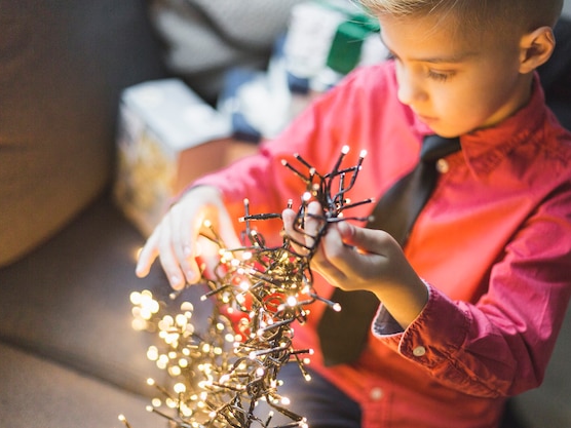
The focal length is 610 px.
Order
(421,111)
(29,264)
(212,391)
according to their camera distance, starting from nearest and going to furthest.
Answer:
(212,391), (421,111), (29,264)

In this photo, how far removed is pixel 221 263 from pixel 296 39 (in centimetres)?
71

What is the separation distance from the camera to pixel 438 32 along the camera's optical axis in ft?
2.36

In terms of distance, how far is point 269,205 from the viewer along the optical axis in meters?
1.02

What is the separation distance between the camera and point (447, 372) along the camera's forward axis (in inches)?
30.2

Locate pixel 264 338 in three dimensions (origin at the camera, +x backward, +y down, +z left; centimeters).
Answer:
(-59, 12, 2)

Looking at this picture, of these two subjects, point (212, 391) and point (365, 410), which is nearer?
point (212, 391)

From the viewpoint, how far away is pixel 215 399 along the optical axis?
711mm

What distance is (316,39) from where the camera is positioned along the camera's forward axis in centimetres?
124

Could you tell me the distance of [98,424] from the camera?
866 millimetres

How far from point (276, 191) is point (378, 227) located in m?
0.21

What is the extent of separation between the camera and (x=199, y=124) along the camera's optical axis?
1184 mm

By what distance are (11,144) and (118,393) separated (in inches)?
16.5

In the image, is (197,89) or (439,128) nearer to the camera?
(439,128)

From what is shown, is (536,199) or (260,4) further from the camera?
(260,4)

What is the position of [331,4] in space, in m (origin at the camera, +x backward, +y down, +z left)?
(-1.27, -0.44, -0.09)

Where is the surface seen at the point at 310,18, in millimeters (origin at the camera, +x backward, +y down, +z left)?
(-1221, -392, -50)

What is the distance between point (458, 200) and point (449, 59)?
0.81 feet

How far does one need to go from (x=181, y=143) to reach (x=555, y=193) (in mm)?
630

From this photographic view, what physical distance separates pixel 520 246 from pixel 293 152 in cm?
39

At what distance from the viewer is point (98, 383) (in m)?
0.93

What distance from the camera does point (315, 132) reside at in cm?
105

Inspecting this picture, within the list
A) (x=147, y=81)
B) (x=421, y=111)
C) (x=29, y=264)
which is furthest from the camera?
(x=147, y=81)
